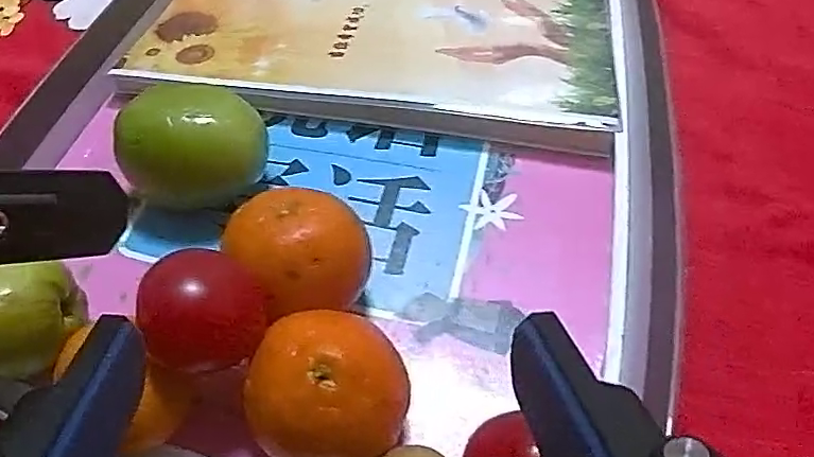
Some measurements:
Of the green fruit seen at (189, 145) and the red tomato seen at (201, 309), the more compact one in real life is the red tomato.
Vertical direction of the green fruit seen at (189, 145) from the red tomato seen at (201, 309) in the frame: up
